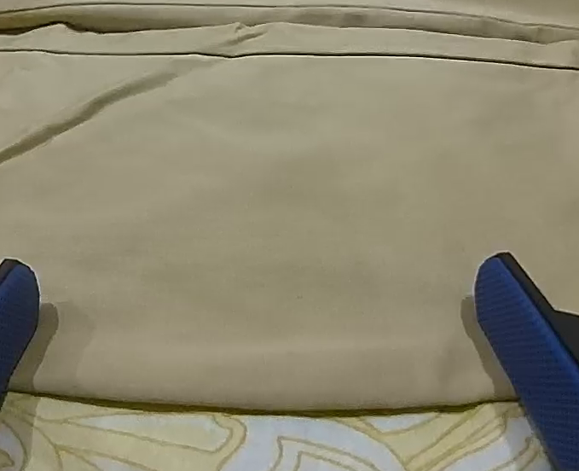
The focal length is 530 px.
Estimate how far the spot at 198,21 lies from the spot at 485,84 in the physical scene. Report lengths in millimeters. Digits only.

142

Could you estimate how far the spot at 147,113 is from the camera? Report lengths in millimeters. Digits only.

178

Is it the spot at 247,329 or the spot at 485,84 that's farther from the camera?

spot at 485,84

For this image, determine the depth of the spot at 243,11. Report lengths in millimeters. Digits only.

242

